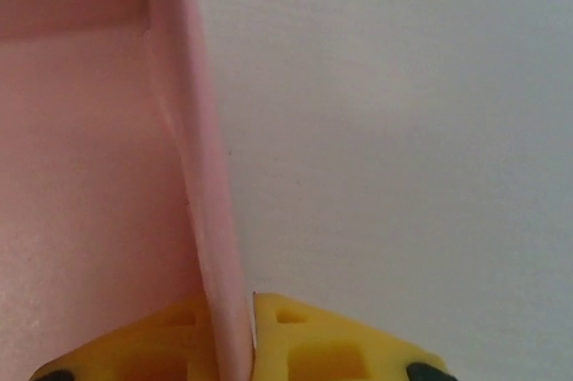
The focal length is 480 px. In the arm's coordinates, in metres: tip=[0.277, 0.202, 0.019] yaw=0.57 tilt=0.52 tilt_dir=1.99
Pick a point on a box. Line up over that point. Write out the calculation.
Box: pixel (32, 184)
Going straight down, the gripper lands at: (233, 298)
Offset right in the picture: about -0.043 m
Offset up in the picture: about 0.025 m
Picture right, in the arm's axes = (cos(yaw), sin(yaw)) = (cos(0.57), sin(0.57)) = (0.842, 0.540)
Picture up, in the arm's axes = (-sin(yaw), cos(yaw)) = (-0.540, 0.842)
Move = offset right * picture right + offset up * picture up = -0.043 * (0.842, 0.540) + 0.025 * (-0.540, 0.842) = (-0.050, -0.002) m
Goal = tip + move = (0.277, 0.202) + (-0.050, -0.002) = (0.227, 0.200) m
Distance to move = sqrt((-0.050)^2 + (-0.002)^2) = 0.050 m
Lined up before the move (within 0.02 m)? 0.050 >= 0.02, so no
